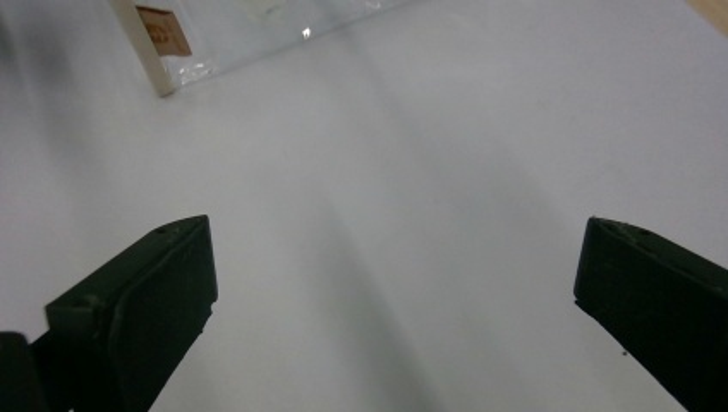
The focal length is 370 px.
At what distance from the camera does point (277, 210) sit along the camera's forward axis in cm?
20.6

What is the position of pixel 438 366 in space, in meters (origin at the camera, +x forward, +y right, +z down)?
(0.177, 0.036, 0.077)

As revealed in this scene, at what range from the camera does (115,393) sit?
55 mm

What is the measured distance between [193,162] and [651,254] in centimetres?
21.5

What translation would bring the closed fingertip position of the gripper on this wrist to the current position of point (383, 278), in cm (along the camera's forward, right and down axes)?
(8.0, 0.2, 3.1)

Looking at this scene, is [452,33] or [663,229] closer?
[663,229]

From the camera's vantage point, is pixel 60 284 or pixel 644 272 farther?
pixel 60 284

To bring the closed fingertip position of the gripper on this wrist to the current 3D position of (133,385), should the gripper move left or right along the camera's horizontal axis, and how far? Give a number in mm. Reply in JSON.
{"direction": "left", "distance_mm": 45}

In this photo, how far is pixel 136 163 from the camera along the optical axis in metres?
0.217

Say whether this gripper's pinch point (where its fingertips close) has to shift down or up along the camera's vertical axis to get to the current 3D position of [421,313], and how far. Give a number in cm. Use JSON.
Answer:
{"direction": "down", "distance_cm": 4.7}

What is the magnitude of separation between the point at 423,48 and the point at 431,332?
179 mm

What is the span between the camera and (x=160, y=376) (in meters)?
0.065

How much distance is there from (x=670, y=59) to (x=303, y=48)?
243 millimetres

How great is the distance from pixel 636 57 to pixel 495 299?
0.193 meters

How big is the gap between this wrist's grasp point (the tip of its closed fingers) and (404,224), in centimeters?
9.2

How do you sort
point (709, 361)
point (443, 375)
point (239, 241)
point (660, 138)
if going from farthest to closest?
point (660, 138) > point (239, 241) > point (443, 375) > point (709, 361)

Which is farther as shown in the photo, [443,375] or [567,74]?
[567,74]

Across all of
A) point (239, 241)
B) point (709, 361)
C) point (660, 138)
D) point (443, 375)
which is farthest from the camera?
point (660, 138)

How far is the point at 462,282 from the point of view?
0.192 meters

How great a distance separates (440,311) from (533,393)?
55 millimetres

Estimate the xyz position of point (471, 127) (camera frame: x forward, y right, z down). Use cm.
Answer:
(22.5, 6.5, -4.7)

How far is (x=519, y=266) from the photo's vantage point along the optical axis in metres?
0.194

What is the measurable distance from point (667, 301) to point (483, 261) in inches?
5.05

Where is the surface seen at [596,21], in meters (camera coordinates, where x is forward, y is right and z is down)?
(0.257, 0.162, -0.128)

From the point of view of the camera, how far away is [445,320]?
0.607 feet

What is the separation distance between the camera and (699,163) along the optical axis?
216 millimetres

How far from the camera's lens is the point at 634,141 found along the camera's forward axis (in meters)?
0.221
